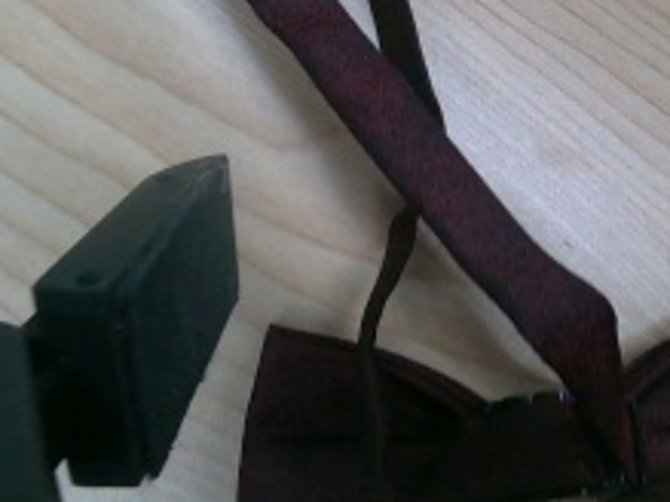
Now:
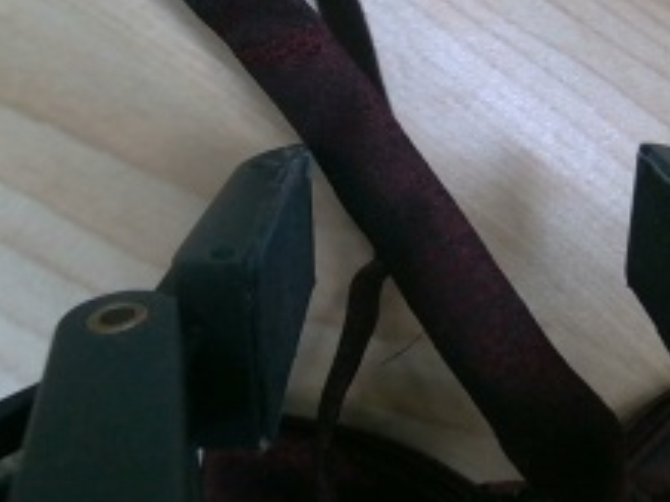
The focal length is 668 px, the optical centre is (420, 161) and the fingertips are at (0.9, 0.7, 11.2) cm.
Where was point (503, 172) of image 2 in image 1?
[521, 142]
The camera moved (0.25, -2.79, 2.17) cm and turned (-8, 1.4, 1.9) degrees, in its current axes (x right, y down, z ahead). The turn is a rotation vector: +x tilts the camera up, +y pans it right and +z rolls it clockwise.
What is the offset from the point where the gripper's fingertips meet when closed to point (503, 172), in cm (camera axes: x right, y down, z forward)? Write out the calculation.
In image 1: (521, 142)
Lens distortion: small
With the camera's turn undone = (521, 142) rotated by (8, -1.4, -1.9) degrees = (503, 45)
Disparity in y = 45 - 172 = -127 px
Pixels from centre = 45 - 161 = -116 px
Depth = (focal length · move down - pixels from centre · move ahead) / disparity = (668 · (-2.79) - (-116) · 2.17) / (-127) = (-1863.72 - (-251.72)) / (-127) = -1612 / (-127) = 12.7 cm
Right of the camera = (x - centre x) · depth / focal length = (503 - 420) · 12.7 / 668 = 1.6 cm
Down from the camera = (y - centre y) · depth / focal length = (172 - 161) · 12.7 / 668 = 0.2 cm
From the fingertips = (right, down, depth) - fingertips = (1.6, 0.2, 12.7) - (0.9, 0.7, 11.2) = (0.7, -0.5, 1.5) cm
Would closing now pinch that exact spot? no
